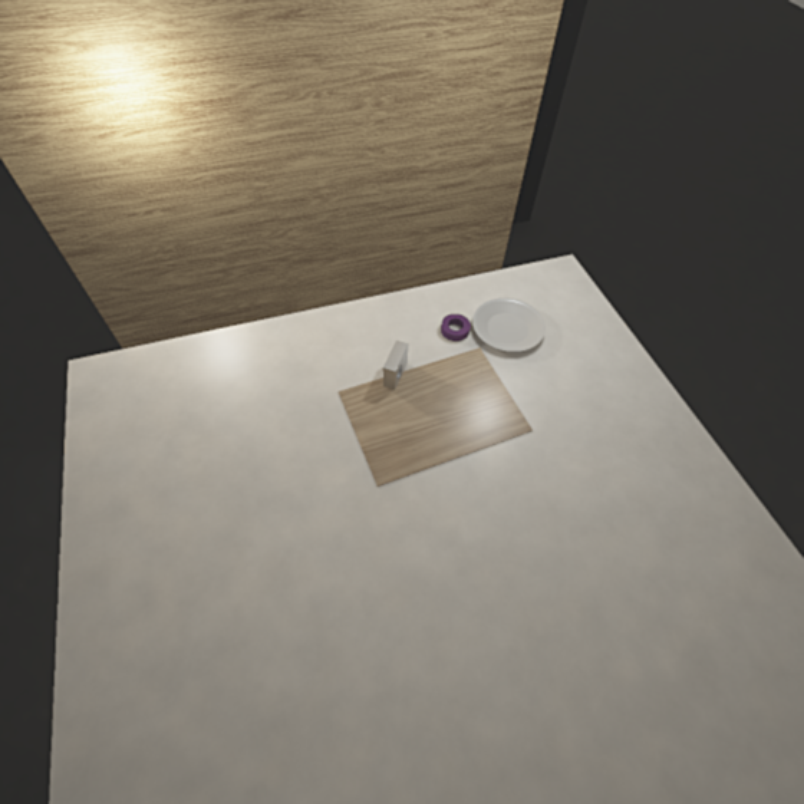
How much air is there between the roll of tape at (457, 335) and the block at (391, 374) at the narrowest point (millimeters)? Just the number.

101

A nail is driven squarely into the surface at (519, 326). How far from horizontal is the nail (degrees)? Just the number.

89

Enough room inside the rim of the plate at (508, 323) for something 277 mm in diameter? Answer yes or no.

No.

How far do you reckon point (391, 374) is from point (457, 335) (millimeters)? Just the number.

178

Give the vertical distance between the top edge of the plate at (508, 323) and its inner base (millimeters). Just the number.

14

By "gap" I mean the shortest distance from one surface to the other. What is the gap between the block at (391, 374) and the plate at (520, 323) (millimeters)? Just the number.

152

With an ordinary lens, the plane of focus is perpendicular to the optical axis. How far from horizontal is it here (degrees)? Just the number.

35

